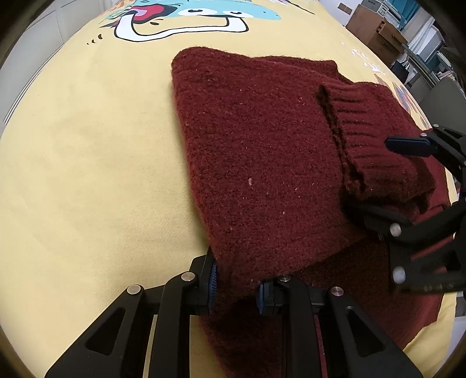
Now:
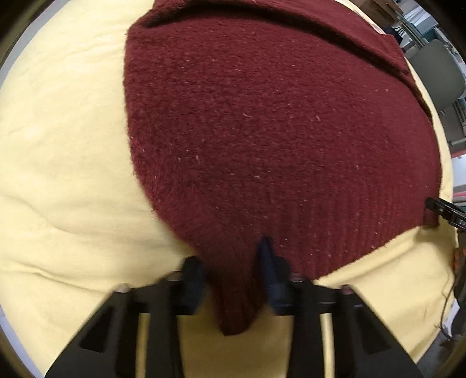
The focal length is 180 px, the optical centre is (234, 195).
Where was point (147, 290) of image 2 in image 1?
on the gripper
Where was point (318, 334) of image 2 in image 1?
on the gripper
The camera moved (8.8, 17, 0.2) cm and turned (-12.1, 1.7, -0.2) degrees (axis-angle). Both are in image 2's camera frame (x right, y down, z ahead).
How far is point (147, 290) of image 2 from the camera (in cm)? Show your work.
Match in image 1: it moves with the camera, so can't triangulate
Estimated depth ≈ 6.2 cm
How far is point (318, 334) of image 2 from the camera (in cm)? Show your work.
Match in image 1: it moves with the camera, so can't triangulate
Estimated depth ≈ 3.9 cm
